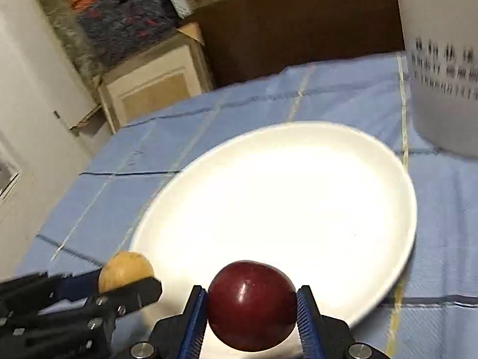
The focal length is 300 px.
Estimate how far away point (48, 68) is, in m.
1.07
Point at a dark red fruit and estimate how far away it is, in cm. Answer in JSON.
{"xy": [252, 306], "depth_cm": 11.1}
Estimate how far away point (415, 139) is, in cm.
28.7
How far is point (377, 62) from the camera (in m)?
0.42
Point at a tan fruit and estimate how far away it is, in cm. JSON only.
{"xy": [126, 271], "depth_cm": 18.4}
